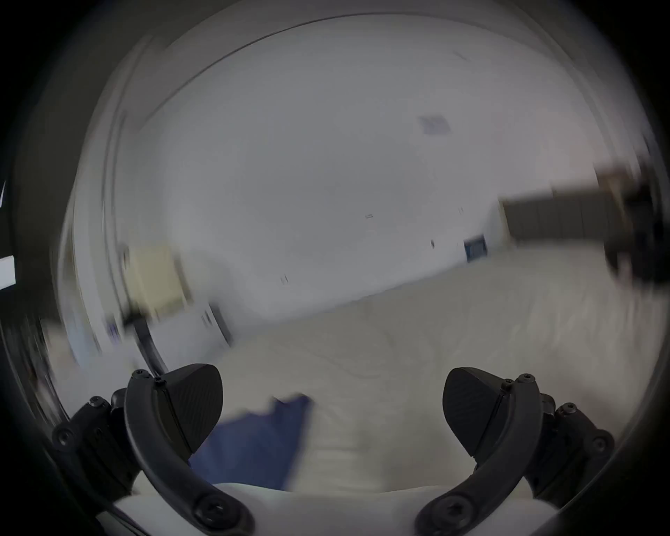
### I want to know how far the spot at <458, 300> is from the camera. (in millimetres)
Looks like 663 millimetres.

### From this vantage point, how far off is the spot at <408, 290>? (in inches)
Approximately 38.7 inches.

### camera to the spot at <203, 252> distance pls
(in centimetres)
134.8 centimetres.

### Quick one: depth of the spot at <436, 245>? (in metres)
I'd estimate 1.135 metres.

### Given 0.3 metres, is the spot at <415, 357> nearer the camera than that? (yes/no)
No.

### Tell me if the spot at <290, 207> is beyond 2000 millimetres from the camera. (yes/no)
No.

